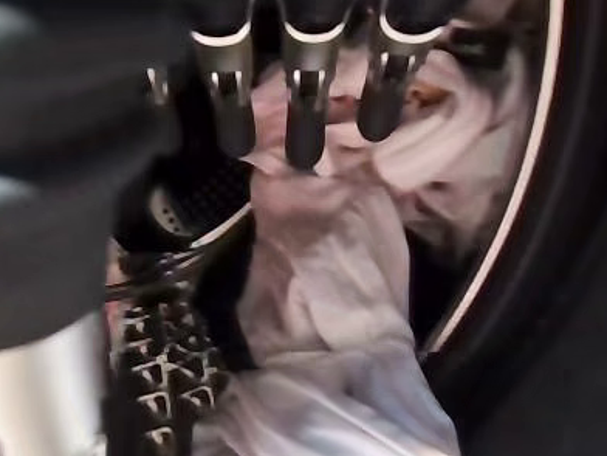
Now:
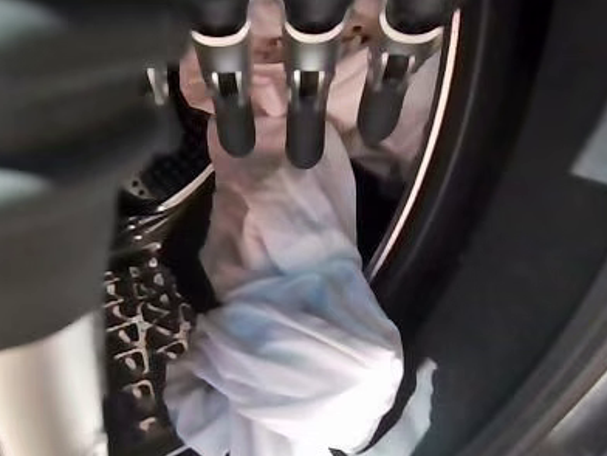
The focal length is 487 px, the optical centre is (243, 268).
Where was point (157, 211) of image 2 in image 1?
[190, 248]
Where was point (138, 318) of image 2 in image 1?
[163, 358]
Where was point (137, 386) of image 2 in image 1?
[158, 433]
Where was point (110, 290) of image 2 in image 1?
[139, 328]
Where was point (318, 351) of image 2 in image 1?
[365, 446]
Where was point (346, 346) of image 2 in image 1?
[397, 444]
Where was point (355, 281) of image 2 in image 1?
[408, 365]
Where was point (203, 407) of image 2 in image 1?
out of view
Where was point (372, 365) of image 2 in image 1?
out of view
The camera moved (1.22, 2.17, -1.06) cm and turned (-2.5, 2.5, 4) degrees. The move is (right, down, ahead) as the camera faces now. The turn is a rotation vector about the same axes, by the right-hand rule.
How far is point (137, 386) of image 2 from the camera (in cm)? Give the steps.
In image 1: (158, 433)
Lens distortion: small
Corrected for the turn = (158, 433) rotated by (2.5, -2.5, -4) degrees = (148, 417)
Shift in y = 417 − 386 = 31 px
Pixels from centre = 417 − 268 = 149 px
Depth = (focal length × move down − pixels from centre × move ahead) ÷ shift = (487 × 2.17 − 149 × (-1.06)) ÷ 31 = (1056.79 − (-157.94)) ÷ 31 = 1214.73 ÷ 31 = 39.2 cm
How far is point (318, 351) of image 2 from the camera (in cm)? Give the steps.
In image 1: (365, 446)
Lens distortion: small
Corrected for the turn = (365, 446) rotated by (2.5, -2.5, -4) degrees = (352, 413)
Shift in y = 413 − 351 = 62 px
Pixels from centre = 413 − 268 = 145 px
Depth = (focal length × move down − pixels from centre × move ahead) ÷ shift = (487 × 2.17 − 145 × (-1.06)) ÷ 62 = (1056.79 − (-153.7)) ÷ 62 = 1210.49 ÷ 62 = 19.5 cm
